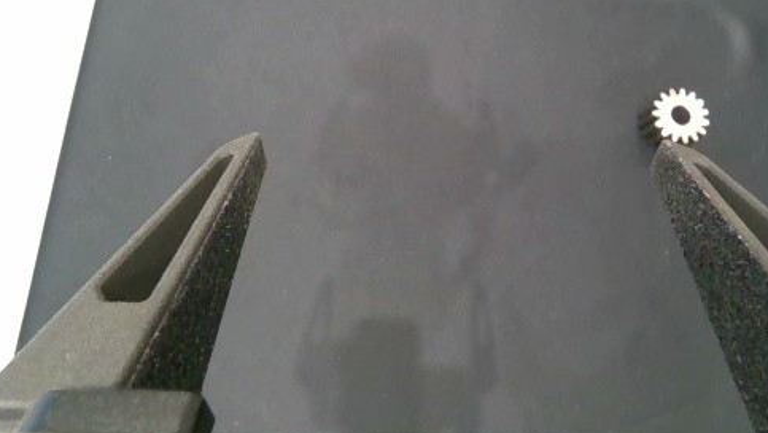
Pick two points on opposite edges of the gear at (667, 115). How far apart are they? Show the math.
Real size ≈ 4.6 cm
Endpoints: (645, 113), (708, 119)
Apparent size = √((708 - 645)² + (119 - 113)²) = 63 px
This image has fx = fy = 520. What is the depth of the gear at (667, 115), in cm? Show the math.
Distance = focal length × real size / apparent size = 520 × 4.6 / 63 = 38.0 cm
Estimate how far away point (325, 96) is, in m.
0.391
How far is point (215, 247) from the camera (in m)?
0.093
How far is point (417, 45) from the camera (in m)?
0.405
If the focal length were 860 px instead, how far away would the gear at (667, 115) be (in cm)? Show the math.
Distance = focal length × real size / apparent size = 860 × 4.6 / 63 = 62.8 cm
